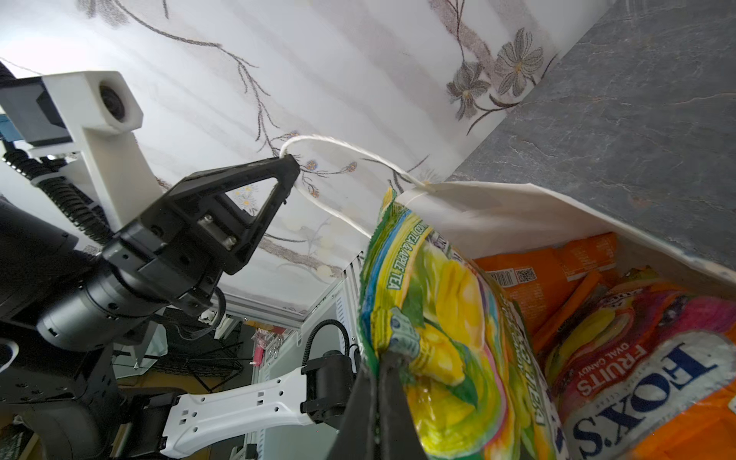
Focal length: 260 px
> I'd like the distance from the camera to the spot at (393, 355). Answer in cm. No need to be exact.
9 centimetres
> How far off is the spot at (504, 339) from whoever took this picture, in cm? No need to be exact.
15 centimetres
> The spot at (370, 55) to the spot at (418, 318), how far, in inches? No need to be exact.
17 inches
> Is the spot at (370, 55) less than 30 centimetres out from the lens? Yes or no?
no
